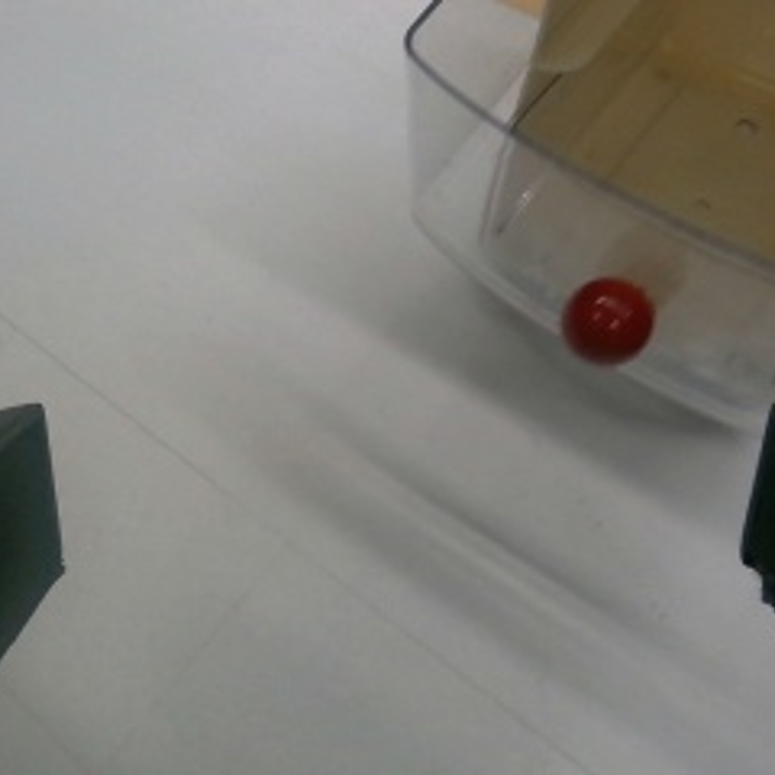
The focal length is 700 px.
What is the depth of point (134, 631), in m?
0.23
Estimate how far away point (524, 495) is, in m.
0.25
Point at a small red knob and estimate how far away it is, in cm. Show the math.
Position in the image: (605, 318)
Opposite edges: (563, 321), (653, 321)
Apparent span = 653 - 563 = 90 px
Physical span ≈ 1.7 cm
Depth = focal length × physical span / apparent span = 700 × 1.7 / 90 = 13.2 cm
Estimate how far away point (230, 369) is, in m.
0.28
